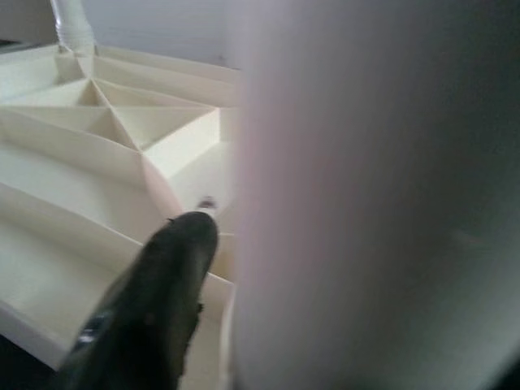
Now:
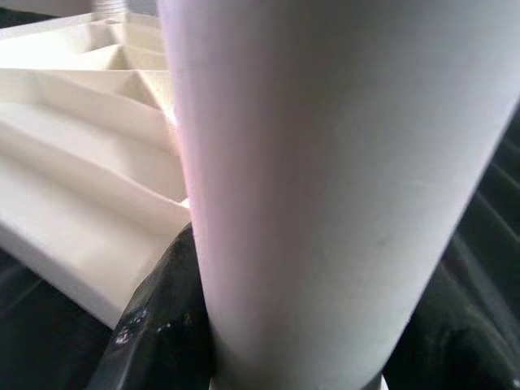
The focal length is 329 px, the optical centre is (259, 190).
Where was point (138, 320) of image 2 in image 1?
on the gripper
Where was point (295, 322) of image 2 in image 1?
out of view
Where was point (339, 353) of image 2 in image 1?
out of view
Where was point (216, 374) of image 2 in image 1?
out of view
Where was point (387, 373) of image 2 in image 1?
out of view
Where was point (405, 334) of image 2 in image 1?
out of view
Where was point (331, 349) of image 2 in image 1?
out of view
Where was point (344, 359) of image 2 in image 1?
out of view
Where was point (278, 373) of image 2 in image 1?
out of view
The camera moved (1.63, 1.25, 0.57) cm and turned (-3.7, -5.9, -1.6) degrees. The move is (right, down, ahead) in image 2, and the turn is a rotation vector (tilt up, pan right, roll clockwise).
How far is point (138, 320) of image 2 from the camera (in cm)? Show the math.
In image 1: it moves with the camera, so can't triangulate
Depth by eye: about 5.7 cm
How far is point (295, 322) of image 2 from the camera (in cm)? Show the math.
In image 1: out of view, so can't triangulate
Depth by eye: about 5.2 cm
